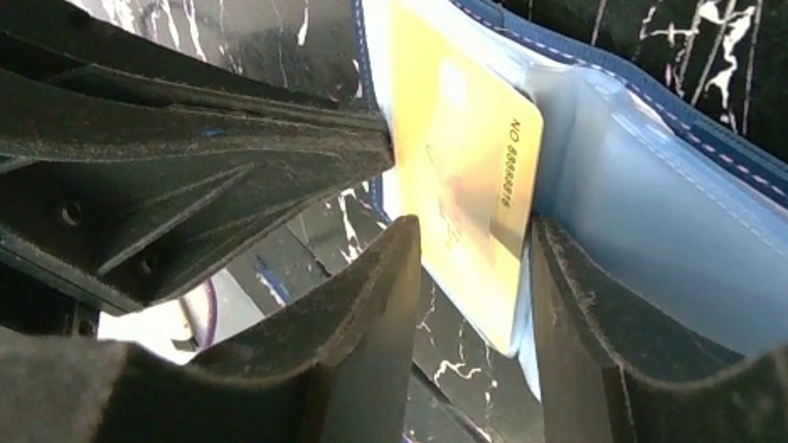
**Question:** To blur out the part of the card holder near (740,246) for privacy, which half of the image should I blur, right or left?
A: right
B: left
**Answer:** A

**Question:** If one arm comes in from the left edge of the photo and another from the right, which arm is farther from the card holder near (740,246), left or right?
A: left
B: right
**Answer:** A

